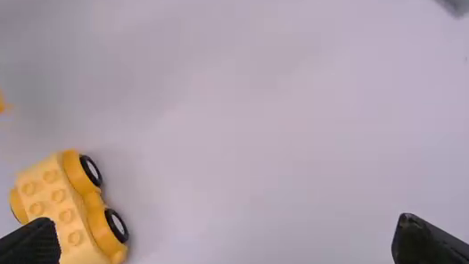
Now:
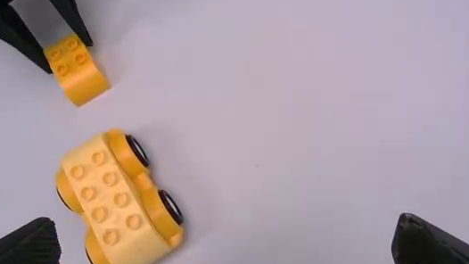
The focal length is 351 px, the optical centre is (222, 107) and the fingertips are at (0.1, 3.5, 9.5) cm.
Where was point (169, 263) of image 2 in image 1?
out of view
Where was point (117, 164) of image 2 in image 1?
[67, 183]
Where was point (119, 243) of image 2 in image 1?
[60, 257]
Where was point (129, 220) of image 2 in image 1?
[71, 236]
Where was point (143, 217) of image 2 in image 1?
[85, 233]
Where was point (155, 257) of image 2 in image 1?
out of view
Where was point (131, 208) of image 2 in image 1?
[74, 224]
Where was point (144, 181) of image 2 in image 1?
[93, 200]
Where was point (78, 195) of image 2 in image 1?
[27, 210]
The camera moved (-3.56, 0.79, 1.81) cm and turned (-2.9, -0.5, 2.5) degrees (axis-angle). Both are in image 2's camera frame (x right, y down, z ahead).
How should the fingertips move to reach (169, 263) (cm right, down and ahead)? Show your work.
Same point in image 1: out of view, so can't triangulate
Estimated depth ≈ 23.8 cm
Right of the camera = (x − centre x) × depth ÷ focal length = (169 − 222) × 23.8 ÷ 351 = -3.6 cm
Down from the camera = (y − centre y) × depth ÷ focal length = (263 − 107) × 23.8 ÷ 351 = 10.6 cm
From the fingertips = (right, down, depth) − fingertips = (-3.6, 10.6, 23.8) − (0.1, 3.5, 9.5) = (-3.7, 7.1, 14.3) cm
Between the fingers? no
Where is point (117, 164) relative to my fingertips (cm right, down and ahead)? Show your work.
Same point in image 1: (67, 183)
Lens distortion: small
Corrected for the turn = (67, 183) rotated by (2.9, 0.5, -2.5) degrees = (75, 171)
Shift in x = 75 − 117 = -42 px
Pixels from centre = 75 − 222 = -147 px
Depth = (focal length × move right − pixels from centre × move ahead) ÷ shift = (351 × (-3.56) − (-147) × 1.81) ÷ (-42) = (-1249.56 − (-266.07)) ÷ (-42) = -983.49 ÷ (-42) = 23.4 cm
Right of the camera = (x − centre x) × depth ÷ focal length = (117 − 222) × 23.4 ÷ 351 = -7.0 cm
Down from the camera = (y − centre y) × depth ÷ focal length = (164 − 107) × 23.4 ÷ 351 = 3.8 cm
From the fingertips = (right, down, depth) − fingertips = (-7.0, 3.8, 23.4) − (0.1, 3.5, 9.5) = (-7.1, 0.3, 13.9) cm
Between the fingers? no
